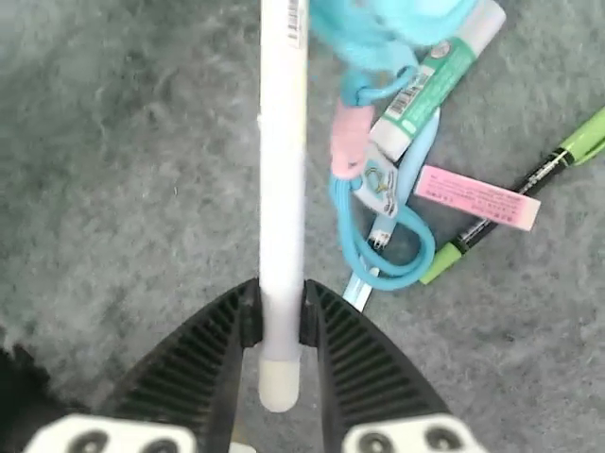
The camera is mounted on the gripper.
<question>Which side edge, right or left, could the flat pink rectangular eraser reach with the shorter sideways trip?</question>
<answer>right</answer>
<question>If I flick the flat pink rectangular eraser sideways toward whichever left-or-right border of the image is farthest, does it go left or right?</question>
<answer>left</answer>
